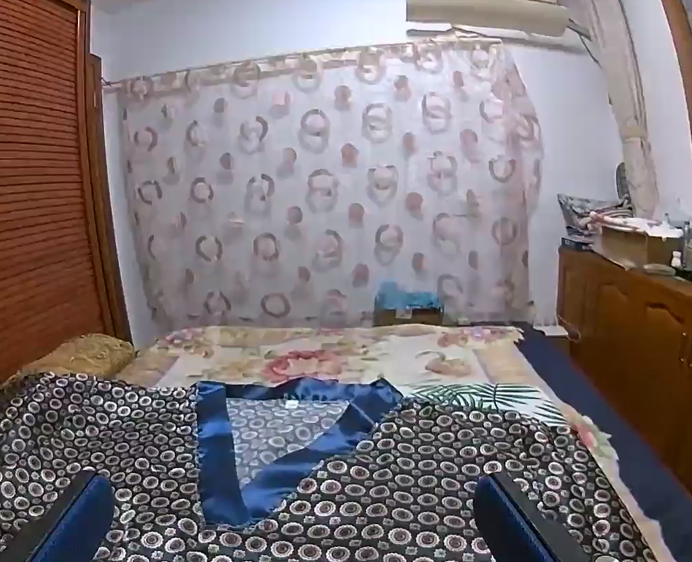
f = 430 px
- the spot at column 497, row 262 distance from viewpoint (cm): 218
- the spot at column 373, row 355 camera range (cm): 136
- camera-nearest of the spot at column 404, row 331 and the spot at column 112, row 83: spot at column 404, row 331
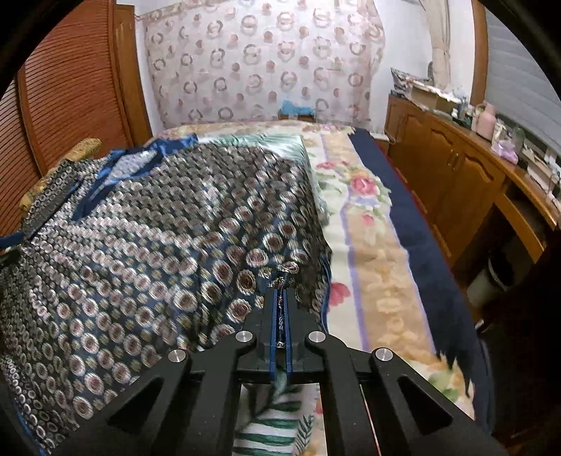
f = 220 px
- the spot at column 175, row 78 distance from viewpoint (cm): 152
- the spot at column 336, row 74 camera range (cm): 152
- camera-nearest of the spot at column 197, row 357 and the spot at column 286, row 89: spot at column 197, row 357
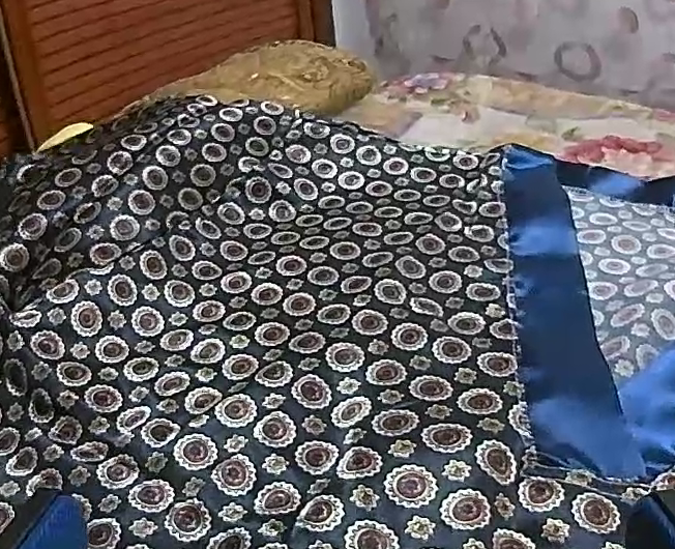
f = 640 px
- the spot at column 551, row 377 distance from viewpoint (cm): 23
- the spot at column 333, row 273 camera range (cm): 30
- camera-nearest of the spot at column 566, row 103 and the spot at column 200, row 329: spot at column 200, row 329
